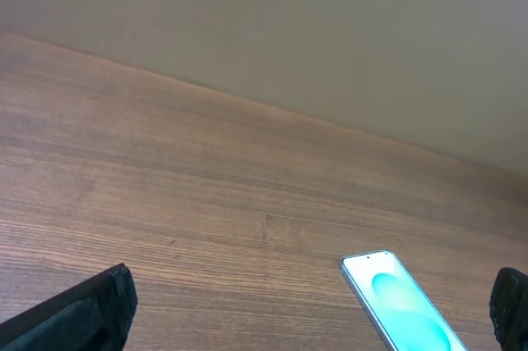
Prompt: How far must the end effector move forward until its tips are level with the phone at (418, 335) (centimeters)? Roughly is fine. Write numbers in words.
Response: fifteen centimetres

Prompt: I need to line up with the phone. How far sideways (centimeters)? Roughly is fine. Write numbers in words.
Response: right: nine centimetres

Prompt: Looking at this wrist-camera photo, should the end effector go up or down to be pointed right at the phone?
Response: down

